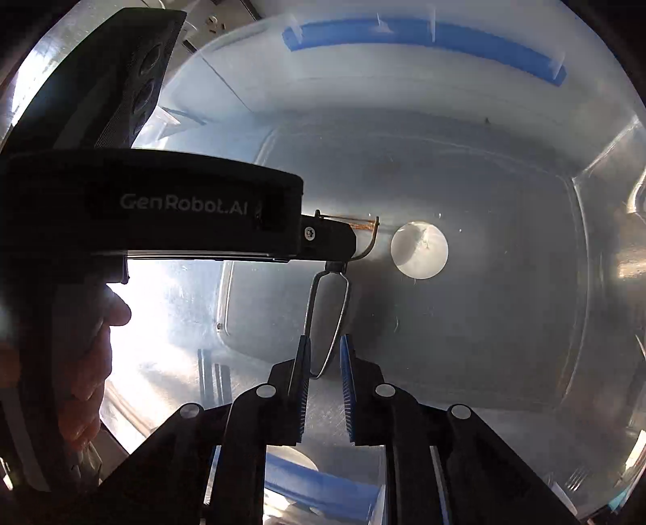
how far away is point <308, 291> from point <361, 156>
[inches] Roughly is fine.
6 in
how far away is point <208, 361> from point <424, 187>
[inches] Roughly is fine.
11 in
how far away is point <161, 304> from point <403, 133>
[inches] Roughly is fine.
13 in
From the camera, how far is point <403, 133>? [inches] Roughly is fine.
9 in
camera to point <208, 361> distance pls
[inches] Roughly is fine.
9 in
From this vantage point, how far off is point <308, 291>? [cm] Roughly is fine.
21 cm
